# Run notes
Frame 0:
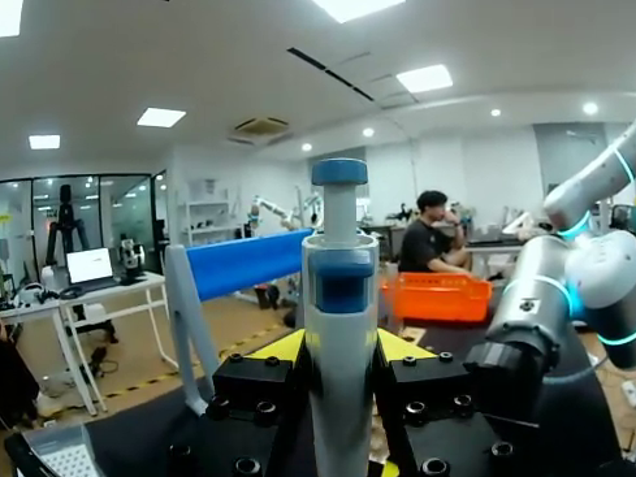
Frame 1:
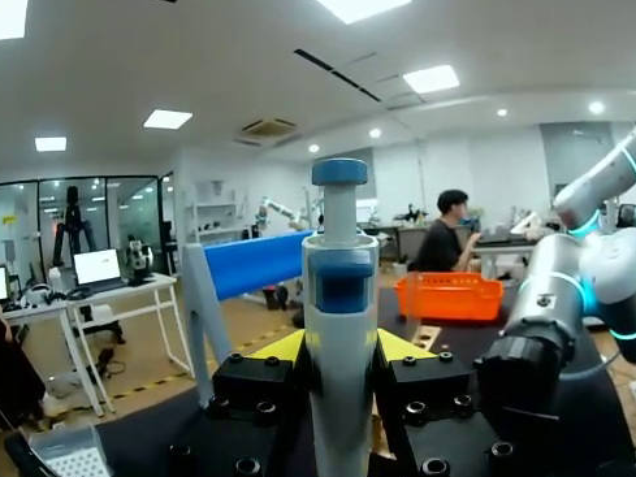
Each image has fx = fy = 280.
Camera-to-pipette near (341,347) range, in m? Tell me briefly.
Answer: Around 0.09 m.
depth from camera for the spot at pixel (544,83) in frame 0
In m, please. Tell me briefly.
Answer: I'd say 2.34 m.
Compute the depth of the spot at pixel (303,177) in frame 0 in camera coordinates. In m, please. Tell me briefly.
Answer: Looks like 6.85 m.
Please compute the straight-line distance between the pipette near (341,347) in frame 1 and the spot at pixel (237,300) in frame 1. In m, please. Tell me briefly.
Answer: Close to 3.87 m.
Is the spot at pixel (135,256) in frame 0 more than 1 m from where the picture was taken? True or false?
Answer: true
